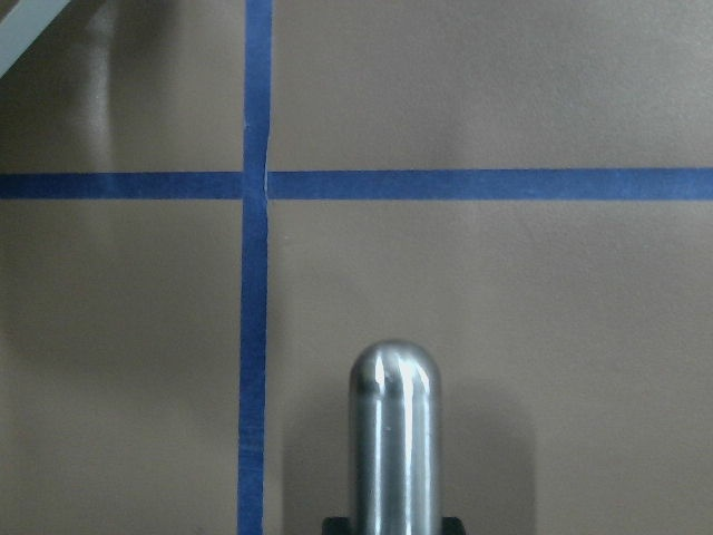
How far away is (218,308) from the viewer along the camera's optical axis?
0.610ft

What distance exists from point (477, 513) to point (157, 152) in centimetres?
16.7

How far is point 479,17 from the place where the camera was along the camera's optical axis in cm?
16.7

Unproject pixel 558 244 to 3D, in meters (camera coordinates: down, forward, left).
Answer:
(-0.008, 0.164, -0.064)

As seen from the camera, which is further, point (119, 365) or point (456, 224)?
point (119, 365)

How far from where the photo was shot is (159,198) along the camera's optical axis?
0.620ft

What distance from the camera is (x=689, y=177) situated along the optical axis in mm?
156

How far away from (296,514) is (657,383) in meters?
0.127

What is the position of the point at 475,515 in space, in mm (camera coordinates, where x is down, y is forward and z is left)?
(81, 171, -39)

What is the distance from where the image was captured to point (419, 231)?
0.563ft

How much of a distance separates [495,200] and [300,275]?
0.070 meters

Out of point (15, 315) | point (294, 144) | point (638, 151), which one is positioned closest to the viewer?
point (638, 151)

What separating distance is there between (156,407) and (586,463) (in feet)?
0.491

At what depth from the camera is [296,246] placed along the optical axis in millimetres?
180

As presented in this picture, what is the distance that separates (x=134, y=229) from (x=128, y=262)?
1.3cm

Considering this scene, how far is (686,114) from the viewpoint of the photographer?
15.6cm

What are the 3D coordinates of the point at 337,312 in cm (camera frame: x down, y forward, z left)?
(1.4, 17.7, 0.7)

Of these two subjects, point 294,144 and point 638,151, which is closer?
point 638,151

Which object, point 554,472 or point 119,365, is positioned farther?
point 119,365

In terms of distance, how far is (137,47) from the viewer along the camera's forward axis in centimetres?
18.9

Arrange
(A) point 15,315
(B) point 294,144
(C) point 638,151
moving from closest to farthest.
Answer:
1. (C) point 638,151
2. (B) point 294,144
3. (A) point 15,315

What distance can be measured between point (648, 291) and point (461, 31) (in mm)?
101

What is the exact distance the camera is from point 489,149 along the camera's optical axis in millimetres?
167
